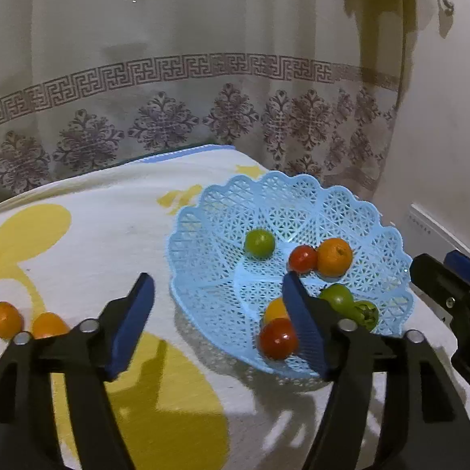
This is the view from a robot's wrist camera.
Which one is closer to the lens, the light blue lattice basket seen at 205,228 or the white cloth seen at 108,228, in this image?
light blue lattice basket
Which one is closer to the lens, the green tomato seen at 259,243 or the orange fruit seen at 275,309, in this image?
orange fruit
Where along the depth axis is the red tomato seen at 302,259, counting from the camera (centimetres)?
21.8
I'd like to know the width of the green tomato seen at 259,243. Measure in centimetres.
3.0
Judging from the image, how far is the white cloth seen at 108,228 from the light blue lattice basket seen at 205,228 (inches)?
5.3
